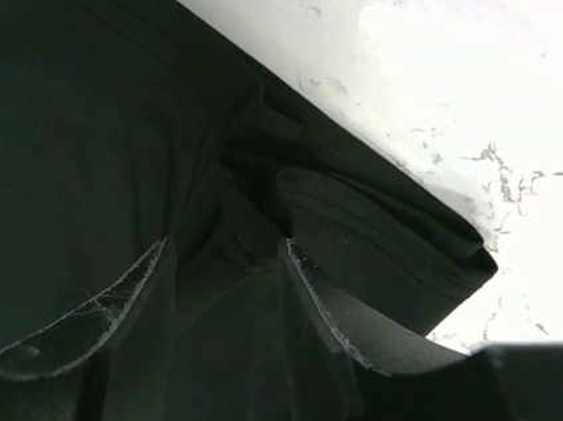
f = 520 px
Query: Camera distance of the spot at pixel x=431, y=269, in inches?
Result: About 7.5 in.
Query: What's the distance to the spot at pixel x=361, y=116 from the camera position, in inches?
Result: About 6.9 in.
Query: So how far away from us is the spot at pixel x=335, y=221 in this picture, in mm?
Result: About 186 mm.
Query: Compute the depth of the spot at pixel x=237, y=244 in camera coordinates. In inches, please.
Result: About 7.2 in.
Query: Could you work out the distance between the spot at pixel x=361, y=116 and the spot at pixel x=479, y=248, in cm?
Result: About 6.3 cm.
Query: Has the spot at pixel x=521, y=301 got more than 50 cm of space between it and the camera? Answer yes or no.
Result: No.
